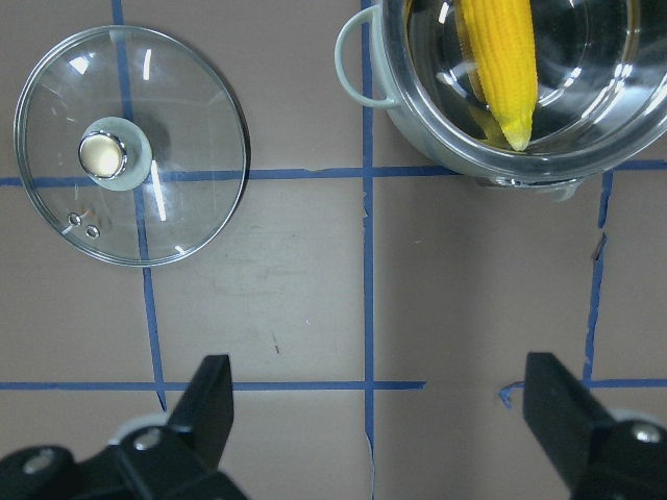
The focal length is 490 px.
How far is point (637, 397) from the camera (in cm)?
53.2
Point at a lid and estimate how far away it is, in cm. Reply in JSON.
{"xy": [178, 198], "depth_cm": 50.3}
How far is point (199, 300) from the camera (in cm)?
52.7
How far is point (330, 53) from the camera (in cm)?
46.7
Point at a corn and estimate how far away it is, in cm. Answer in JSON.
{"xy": [499, 63], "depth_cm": 37.9}
